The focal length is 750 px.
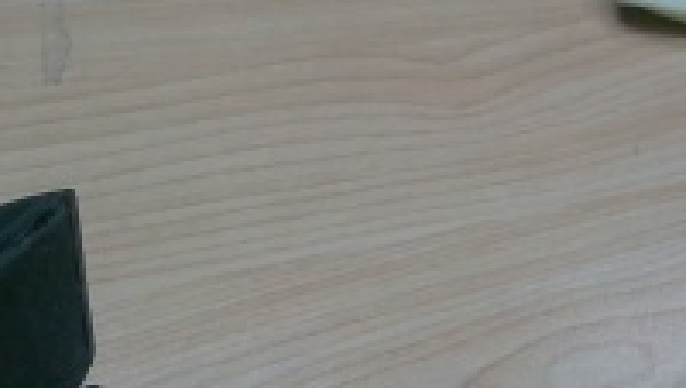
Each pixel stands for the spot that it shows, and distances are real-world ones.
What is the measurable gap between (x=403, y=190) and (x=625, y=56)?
105mm

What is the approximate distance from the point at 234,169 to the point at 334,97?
0.044m

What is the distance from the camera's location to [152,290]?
0.552ft

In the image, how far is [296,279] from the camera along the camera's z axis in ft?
0.560

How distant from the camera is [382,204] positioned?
0.190m

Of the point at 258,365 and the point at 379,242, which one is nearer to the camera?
the point at 258,365

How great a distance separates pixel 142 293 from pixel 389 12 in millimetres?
146

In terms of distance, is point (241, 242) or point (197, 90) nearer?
point (241, 242)

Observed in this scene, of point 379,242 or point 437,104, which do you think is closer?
point 379,242

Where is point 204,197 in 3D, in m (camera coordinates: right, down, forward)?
(-0.035, 0.001, 0.192)

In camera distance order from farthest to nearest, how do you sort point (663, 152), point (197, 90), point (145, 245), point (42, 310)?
1. point (197, 90)
2. point (663, 152)
3. point (145, 245)
4. point (42, 310)

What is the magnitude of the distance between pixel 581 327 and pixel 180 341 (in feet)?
0.283

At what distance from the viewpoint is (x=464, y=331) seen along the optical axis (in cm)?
16.0

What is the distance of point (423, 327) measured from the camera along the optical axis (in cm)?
16.1

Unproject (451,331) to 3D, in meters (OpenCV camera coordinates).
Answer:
(0.023, 0.030, 0.160)

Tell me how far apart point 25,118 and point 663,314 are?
0.178 meters

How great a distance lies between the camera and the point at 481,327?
0.161m

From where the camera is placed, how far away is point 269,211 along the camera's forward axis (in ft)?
0.617

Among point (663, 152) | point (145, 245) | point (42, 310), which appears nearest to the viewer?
point (42, 310)

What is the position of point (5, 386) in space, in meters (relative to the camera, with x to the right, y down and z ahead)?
(-0.033, 0.019, 0.073)

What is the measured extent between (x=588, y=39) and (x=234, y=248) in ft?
0.490

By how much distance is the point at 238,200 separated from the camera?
191mm

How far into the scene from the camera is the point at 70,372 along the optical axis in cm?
8.5
